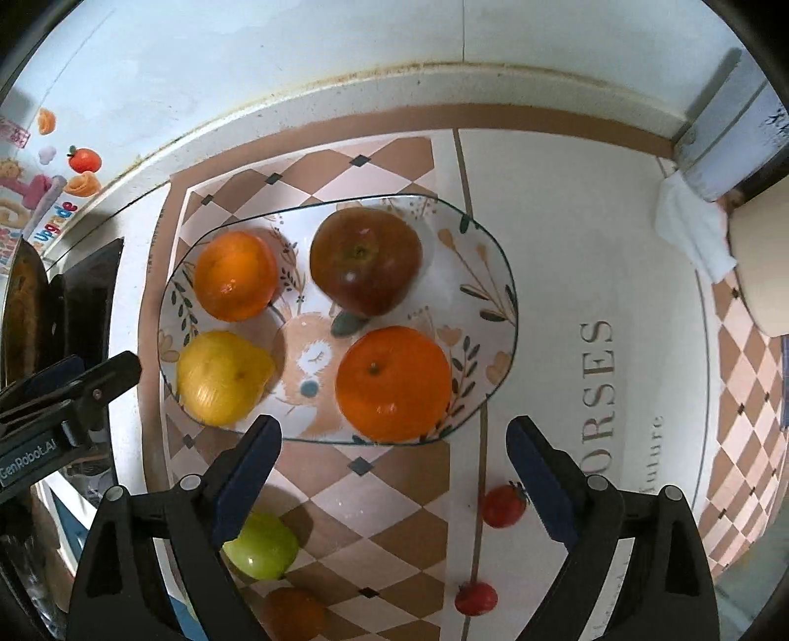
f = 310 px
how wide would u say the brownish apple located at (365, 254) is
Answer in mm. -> 58 mm
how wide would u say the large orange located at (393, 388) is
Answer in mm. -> 59 mm
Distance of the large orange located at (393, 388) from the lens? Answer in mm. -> 143 mm
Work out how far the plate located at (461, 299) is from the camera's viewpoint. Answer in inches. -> 7.5 in
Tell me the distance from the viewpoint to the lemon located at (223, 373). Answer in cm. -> 15.7 cm
